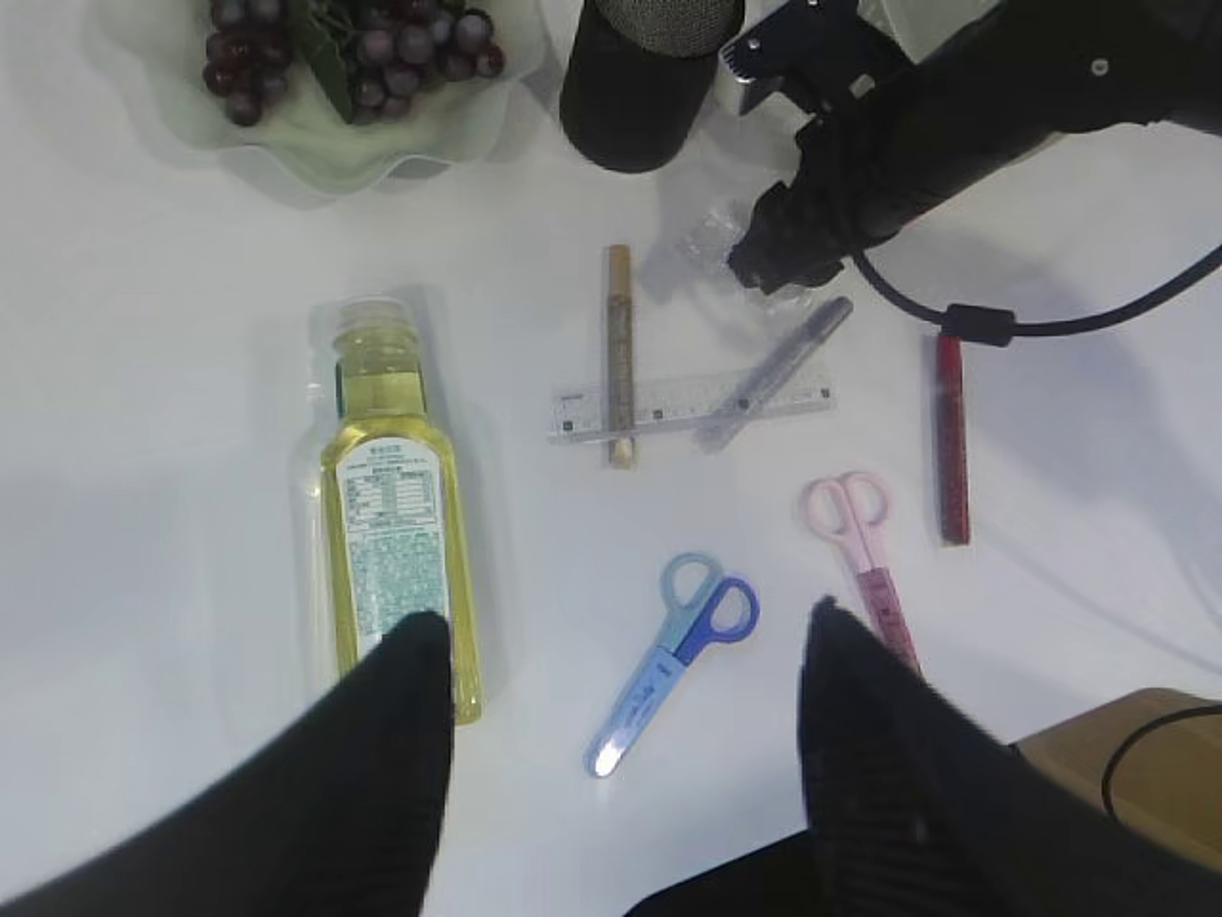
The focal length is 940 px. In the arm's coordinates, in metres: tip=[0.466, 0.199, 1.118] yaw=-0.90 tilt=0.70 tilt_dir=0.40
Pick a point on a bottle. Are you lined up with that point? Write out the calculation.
Bottle: pixel (396, 543)
Where the gripper would land, going straight down: (455, 706)
Gap right in the image ≈ -0.033 m
Gap up in the image ≈ 0.066 m
Image right, in the arm's axes = (cos(yaw), sin(yaw)) = (cos(-0.90), sin(-0.90)) = (0.622, -0.783)
Image up, in the arm's axes = (-sin(yaw), cos(yaw)) = (0.783, 0.622)
Move = gap right × image right + gap up × image up = -0.033 × (0.622, -0.783) + 0.066 × (0.783, 0.622) = (0.031, 0.067) m
Target = tip + move = (0.466, 0.199) + (0.031, 0.067) = (0.497, 0.266) m
Length of the move = √(0.031² + 0.067²) = 0.074 m
Lined up (within 0.02 m)? 0.074 ≥ 0.02, so no
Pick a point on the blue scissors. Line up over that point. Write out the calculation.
Blue scissors: pixel (690, 631)
Where the gripper would land, going straight down: (455, 706)
Gap right in the image ≈ 0.115 m
Gap up in the image ≈ 0.037 m
Image right, in the arm's axes = (cos(yaw), sin(yaw)) = (cos(-0.90), sin(-0.90)) = (0.622, -0.783)
Image up, in the arm's axes = (-sin(yaw), cos(yaw)) = (0.783, 0.622)
Move = gap right × image right + gap up × image up = 0.115 × (0.622, -0.783) + 0.037 × (0.783, 0.622) = (0.101, -0.067) m
Target = tip + move = (0.466, 0.199) + (0.101, -0.067) = (0.567, 0.132) m
Length of the move = √(0.101² + (-0.067)²) = 0.121 m
Lined up to begin with (within 0.02 m)? 0.121 ≥ 0.02, so no
